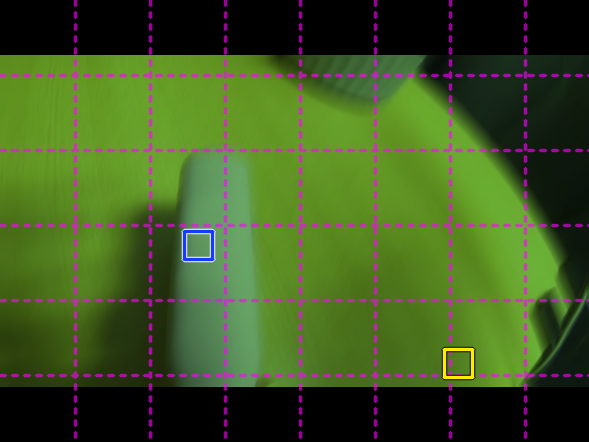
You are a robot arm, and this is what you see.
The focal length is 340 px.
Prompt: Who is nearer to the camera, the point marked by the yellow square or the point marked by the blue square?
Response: the point marked by the blue square

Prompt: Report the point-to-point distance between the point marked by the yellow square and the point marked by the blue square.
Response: ~31.6cm

